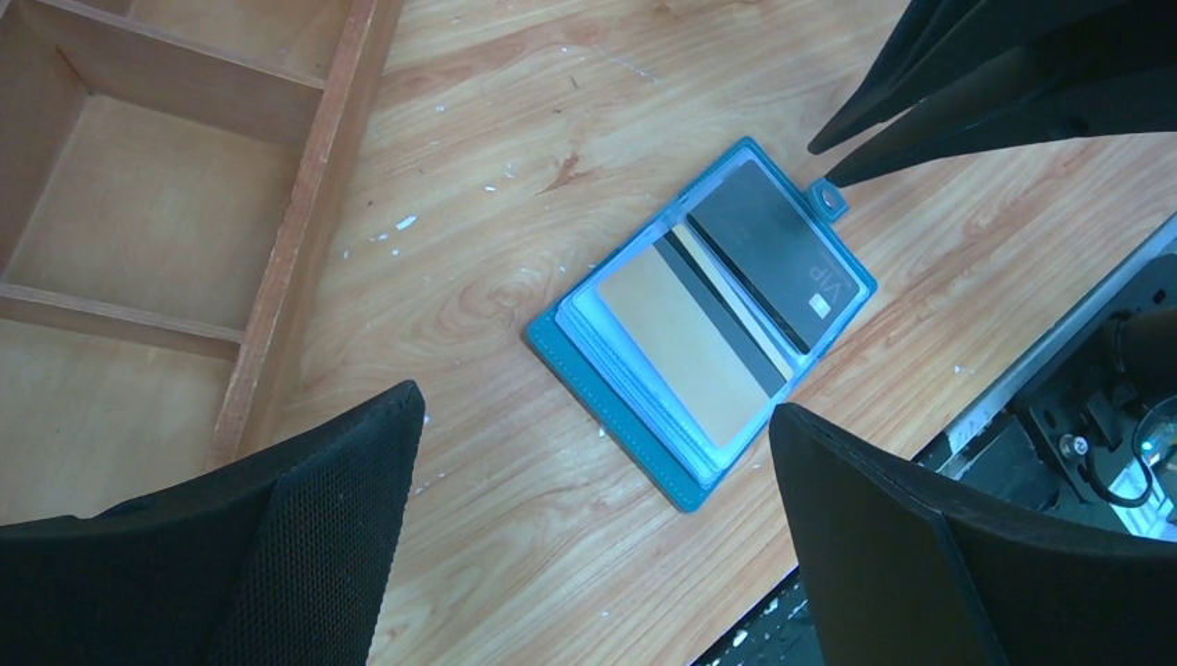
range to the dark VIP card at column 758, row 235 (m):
0.282
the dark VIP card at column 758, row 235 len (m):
0.085
